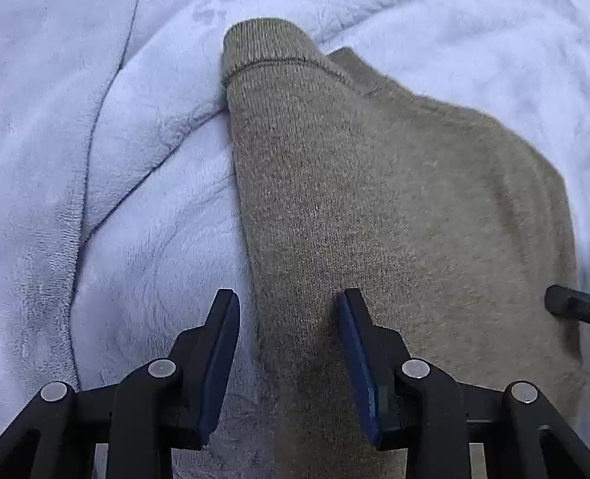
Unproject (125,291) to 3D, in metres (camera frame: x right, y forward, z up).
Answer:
(-0.079, 0.158, -0.026)

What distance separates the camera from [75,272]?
15.3cm

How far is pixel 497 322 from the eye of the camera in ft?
0.547

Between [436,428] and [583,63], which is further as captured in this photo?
[583,63]

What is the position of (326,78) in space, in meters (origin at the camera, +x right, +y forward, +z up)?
(0.015, 0.157, 0.074)

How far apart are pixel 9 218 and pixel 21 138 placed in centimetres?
4.2

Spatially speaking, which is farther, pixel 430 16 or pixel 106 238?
pixel 430 16

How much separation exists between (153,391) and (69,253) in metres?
0.107

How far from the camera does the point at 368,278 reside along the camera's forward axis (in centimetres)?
13.6

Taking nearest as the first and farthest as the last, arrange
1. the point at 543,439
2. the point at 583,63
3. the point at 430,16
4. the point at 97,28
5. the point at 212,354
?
the point at 543,439
the point at 212,354
the point at 97,28
the point at 430,16
the point at 583,63

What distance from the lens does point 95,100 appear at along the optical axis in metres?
0.156

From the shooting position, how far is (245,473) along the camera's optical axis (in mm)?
151

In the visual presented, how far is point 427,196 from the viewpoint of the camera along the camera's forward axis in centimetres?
16.5

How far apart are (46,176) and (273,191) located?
0.345 feet

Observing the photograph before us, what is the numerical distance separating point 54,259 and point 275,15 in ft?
0.589

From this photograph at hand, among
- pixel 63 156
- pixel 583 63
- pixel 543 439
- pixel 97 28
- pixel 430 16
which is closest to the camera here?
pixel 543 439

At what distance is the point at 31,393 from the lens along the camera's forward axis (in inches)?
4.96

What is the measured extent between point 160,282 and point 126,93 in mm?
95

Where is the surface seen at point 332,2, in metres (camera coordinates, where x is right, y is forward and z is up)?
(0.025, 0.202, 0.155)

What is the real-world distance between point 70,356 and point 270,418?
0.099 m

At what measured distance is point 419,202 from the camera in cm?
16.1

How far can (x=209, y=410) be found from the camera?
0.235 ft

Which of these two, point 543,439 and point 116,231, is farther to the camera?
point 116,231
